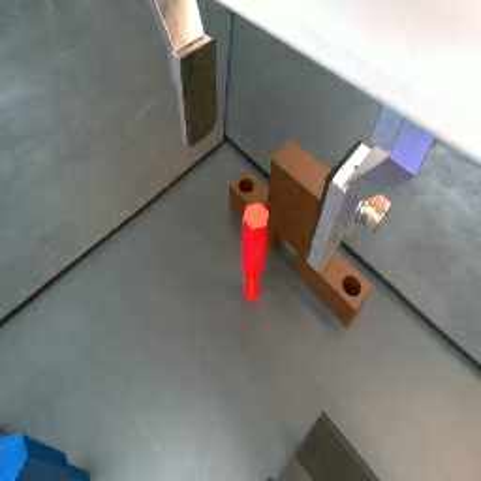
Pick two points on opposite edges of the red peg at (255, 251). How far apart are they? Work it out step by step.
Physical size ≈ 2.2 cm
Endpoints: (242, 250), (266, 252)
Size in pixels = √((266 − 242)² + (252 − 250)²) = 24 px
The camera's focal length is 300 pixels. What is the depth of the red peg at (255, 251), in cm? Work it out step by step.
Depth = focal length × physical size / size in pixels = 300 × 2.2 / 24 = 27.5 cm
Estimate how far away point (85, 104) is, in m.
0.338
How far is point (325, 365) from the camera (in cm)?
29.2
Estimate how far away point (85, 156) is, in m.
0.341
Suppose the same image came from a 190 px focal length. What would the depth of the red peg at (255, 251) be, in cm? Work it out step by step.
Depth = focal length × physical size / size in pixels = 190 × 2.2 / 24 = 17.4 cm
